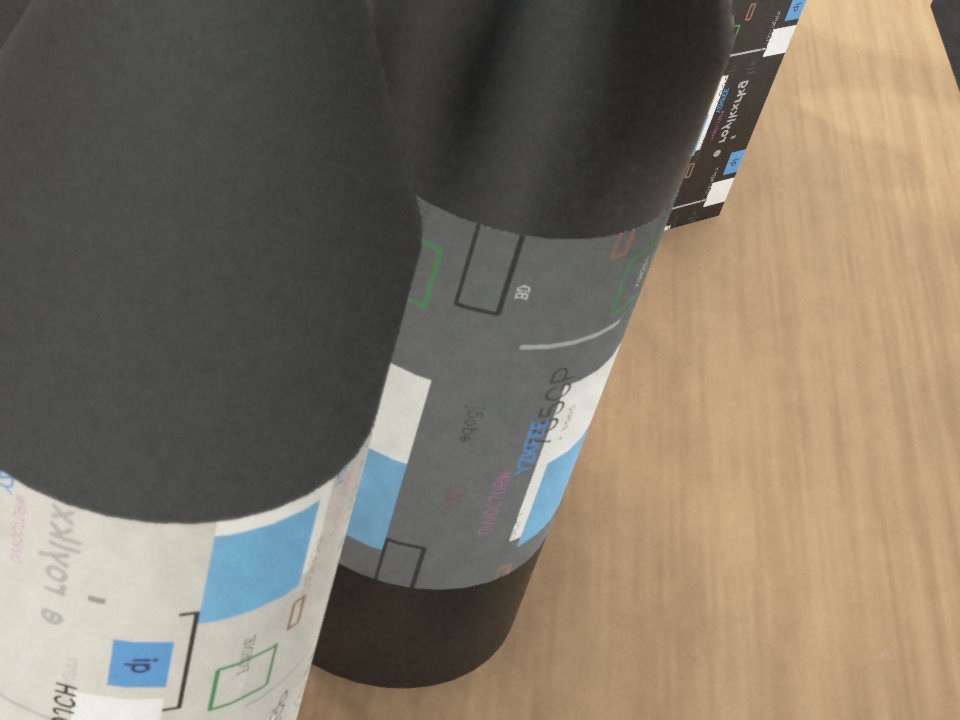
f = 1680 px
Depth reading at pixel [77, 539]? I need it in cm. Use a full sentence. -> The distance between the lens and pixel [77, 539] is 26 cm.
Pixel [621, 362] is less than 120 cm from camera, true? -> Yes.
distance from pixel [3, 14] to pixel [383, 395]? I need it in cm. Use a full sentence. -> The 3D distance between pixel [3, 14] and pixel [383, 395] comes to 12 cm.
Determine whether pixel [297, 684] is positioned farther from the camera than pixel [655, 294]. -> No.
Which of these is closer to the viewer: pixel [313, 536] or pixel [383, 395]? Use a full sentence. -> Between pixel [313, 536] and pixel [383, 395], the lens is nearest to pixel [313, 536].
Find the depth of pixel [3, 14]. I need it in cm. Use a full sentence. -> The distance between the lens and pixel [3, 14] is 36 cm.
